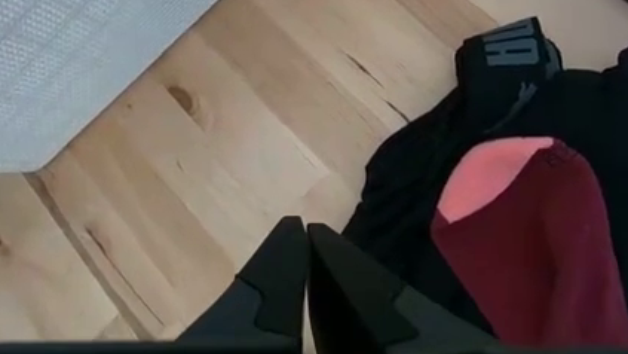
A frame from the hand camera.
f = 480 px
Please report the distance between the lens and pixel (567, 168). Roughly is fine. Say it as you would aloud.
Twenty-three centimetres.
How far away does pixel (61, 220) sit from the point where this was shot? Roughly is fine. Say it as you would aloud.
Thirty-four centimetres.
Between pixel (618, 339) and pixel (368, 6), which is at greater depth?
Pixel (368, 6).
